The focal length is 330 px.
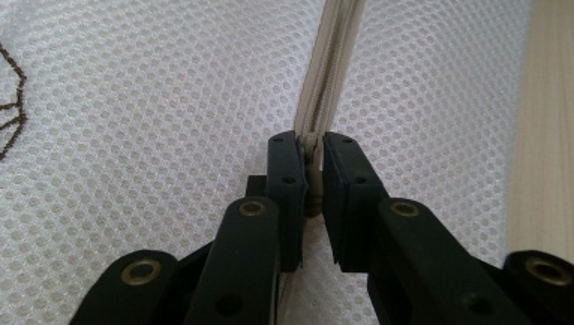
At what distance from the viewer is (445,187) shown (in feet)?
0.415

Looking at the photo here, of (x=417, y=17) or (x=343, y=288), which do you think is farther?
(x=417, y=17)

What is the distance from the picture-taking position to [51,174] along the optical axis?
0.110m

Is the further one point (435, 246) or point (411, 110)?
point (411, 110)

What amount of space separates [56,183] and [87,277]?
33 millimetres

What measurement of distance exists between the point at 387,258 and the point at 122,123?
0.099 metres

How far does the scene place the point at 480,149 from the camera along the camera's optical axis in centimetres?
13.3

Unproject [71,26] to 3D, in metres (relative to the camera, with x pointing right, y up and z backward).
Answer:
(-0.082, 0.052, -0.122)

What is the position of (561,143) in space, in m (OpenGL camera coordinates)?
(0.118, 0.008, -0.138)

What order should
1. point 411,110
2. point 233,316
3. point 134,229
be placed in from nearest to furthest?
1. point 233,316
2. point 134,229
3. point 411,110

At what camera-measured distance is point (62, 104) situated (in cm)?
11.5

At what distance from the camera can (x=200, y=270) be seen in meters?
0.068

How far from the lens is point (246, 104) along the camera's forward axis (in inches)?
4.89

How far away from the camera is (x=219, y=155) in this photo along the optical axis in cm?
11.8

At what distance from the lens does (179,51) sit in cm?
12.5

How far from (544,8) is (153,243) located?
20.2cm

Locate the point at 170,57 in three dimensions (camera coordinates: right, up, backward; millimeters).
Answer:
(-45, 40, -124)

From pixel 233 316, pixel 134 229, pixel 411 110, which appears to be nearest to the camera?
pixel 233 316

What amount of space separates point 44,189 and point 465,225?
15.1cm

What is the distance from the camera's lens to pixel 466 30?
145mm

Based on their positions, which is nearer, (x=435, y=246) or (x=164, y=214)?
(x=435, y=246)

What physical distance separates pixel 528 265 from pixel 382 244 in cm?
2.6

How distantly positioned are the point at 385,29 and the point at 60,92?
0.427ft
